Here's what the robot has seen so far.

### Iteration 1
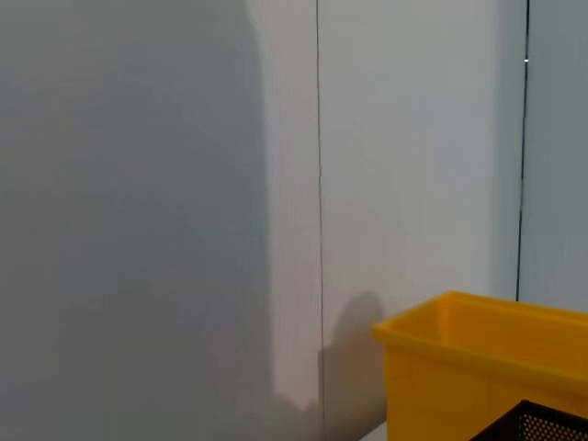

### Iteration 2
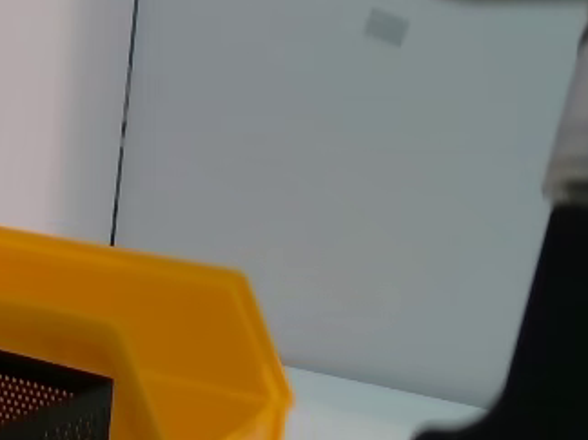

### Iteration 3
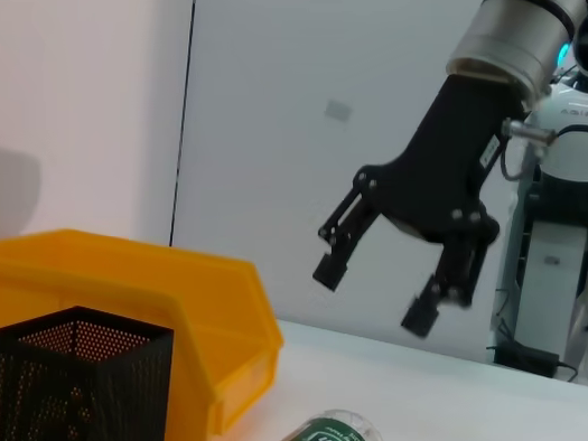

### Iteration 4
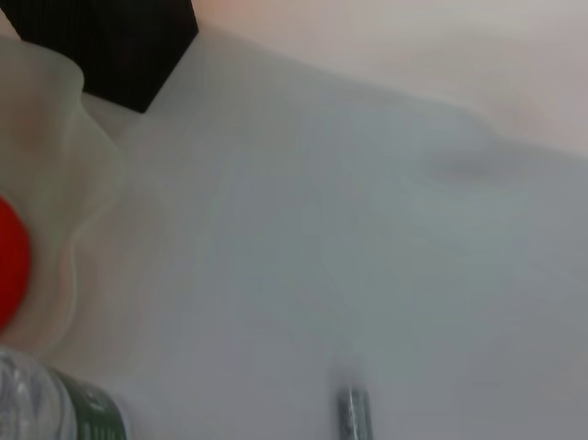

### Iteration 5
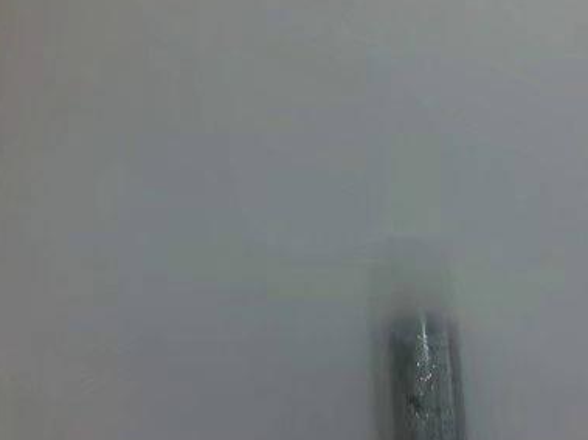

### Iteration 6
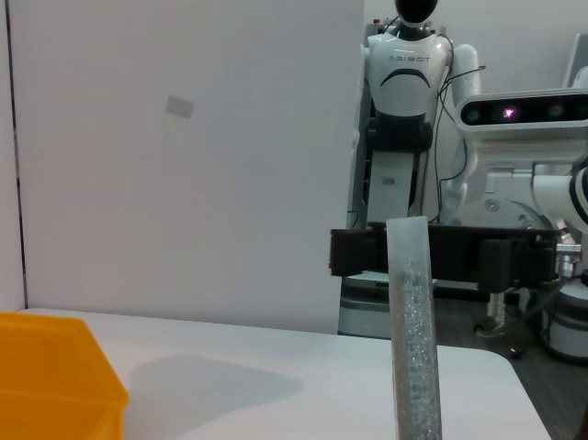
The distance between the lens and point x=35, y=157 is 26.7 inches.
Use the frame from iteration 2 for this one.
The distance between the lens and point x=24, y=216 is 30.2 inches.
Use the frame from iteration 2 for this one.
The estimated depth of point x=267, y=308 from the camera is 33.3 inches.
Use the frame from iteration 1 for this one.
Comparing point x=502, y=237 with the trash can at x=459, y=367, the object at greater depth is point x=502, y=237.
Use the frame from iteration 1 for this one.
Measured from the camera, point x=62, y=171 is 12.8 inches away.
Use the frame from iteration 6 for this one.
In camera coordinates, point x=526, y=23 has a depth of 92.5 inches.
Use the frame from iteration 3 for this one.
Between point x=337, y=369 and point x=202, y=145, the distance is 13.2 inches.
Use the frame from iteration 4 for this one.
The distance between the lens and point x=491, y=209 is 11.9 inches.
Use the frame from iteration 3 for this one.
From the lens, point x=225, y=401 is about 17.5 inches away.
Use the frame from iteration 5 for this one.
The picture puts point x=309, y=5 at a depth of 8.7 inches.
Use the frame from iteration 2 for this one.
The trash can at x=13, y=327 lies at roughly 17.4 inches from the camera.
